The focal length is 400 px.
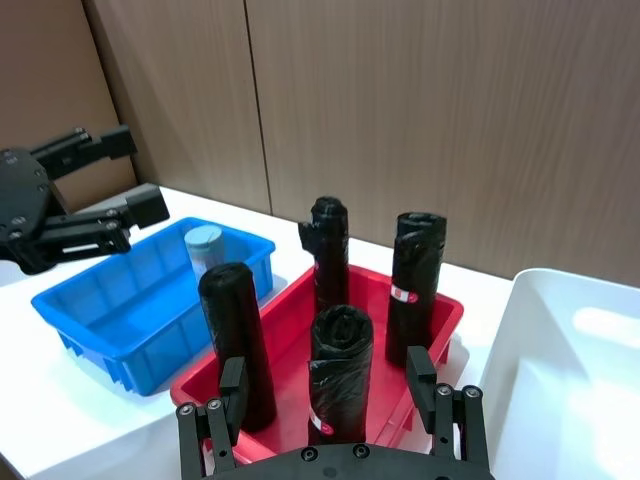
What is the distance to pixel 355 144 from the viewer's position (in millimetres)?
583

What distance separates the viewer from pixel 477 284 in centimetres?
54.6

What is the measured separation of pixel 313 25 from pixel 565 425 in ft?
1.80

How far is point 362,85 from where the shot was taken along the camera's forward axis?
1.756 feet

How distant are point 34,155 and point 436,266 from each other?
320 mm

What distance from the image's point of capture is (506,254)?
1.749 feet

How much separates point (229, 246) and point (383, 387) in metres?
0.29

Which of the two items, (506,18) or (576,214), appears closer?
(506,18)

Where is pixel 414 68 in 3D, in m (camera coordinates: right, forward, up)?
(0.120, 0.488, 0.215)

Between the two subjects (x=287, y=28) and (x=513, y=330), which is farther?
(x=287, y=28)

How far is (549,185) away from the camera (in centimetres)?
46.4

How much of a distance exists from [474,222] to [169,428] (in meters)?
0.44

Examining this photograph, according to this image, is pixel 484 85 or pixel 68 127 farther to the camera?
pixel 68 127

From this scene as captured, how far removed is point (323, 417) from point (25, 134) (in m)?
0.76

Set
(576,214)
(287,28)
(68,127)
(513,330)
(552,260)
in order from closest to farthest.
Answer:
(513,330)
(576,214)
(552,260)
(287,28)
(68,127)

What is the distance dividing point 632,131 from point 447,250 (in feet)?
0.84

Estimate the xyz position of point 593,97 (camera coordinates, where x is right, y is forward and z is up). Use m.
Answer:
(0.285, 0.403, 0.148)

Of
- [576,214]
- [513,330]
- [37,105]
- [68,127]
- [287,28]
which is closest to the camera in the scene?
[513,330]

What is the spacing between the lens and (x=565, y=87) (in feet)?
1.35

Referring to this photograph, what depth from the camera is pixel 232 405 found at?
0.459 ft

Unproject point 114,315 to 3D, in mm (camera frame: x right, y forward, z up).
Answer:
(-266, 512, -98)

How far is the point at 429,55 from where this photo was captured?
0.47m

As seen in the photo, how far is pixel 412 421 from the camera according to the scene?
13.75 inches
